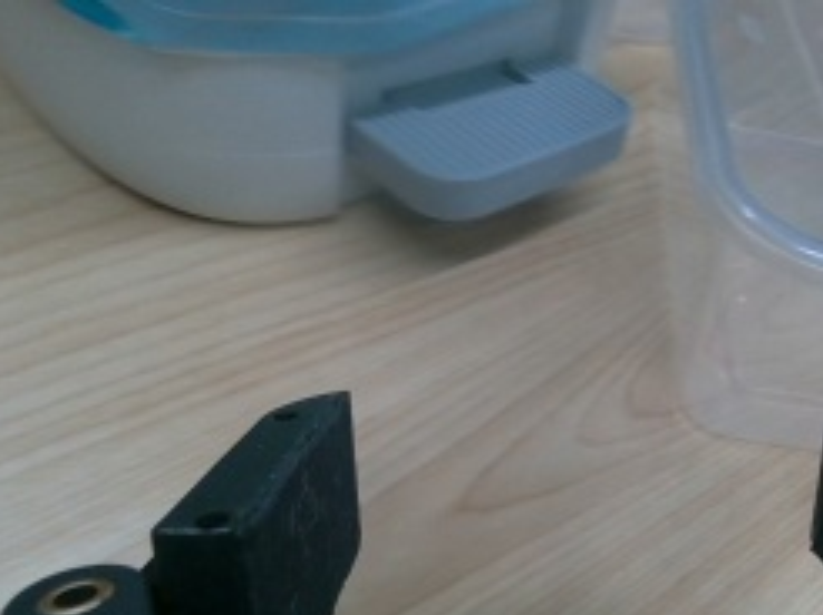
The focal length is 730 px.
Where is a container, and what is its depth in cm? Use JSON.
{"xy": [259, 108], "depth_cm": 15.4}
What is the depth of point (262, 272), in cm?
17.2
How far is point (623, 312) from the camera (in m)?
0.18
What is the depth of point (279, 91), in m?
0.15
